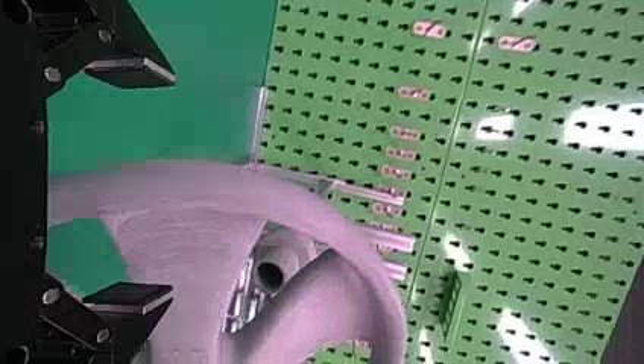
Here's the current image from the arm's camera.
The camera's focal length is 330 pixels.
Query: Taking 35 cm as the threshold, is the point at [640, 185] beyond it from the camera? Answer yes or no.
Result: Yes.
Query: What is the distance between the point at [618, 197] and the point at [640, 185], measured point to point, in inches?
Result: 1.8 in.
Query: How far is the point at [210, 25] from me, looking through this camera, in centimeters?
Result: 57.9 cm.
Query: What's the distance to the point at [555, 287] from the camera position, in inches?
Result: 30.0 in.
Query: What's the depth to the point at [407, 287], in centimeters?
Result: 82.1 cm.
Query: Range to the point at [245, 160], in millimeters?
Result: 876 mm.
